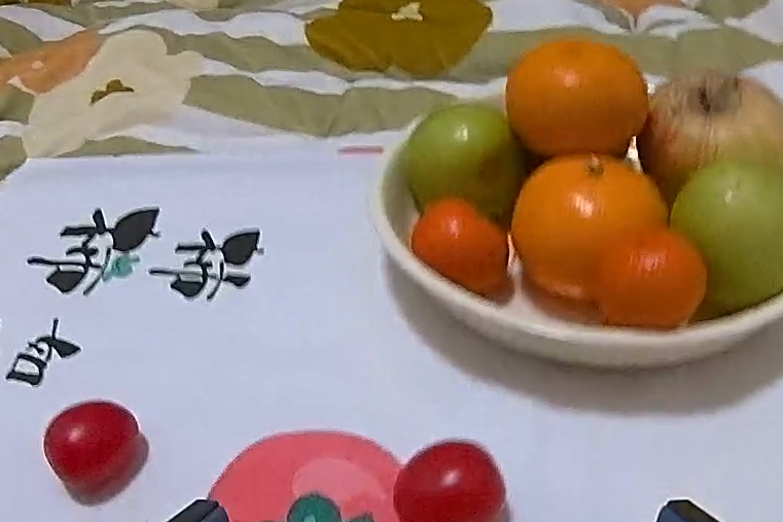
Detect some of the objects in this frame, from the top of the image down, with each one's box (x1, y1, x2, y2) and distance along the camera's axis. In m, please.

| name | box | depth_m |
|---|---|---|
| orange fruit | [505, 39, 649, 156] | 0.286 |
| green apple | [402, 103, 526, 227] | 0.309 |
| orange fruit | [510, 155, 668, 301] | 0.273 |
| orange fruit | [410, 198, 509, 297] | 0.284 |
| orange fruit | [594, 229, 707, 329] | 0.240 |
| red cherry tomato | [43, 401, 146, 498] | 0.242 |

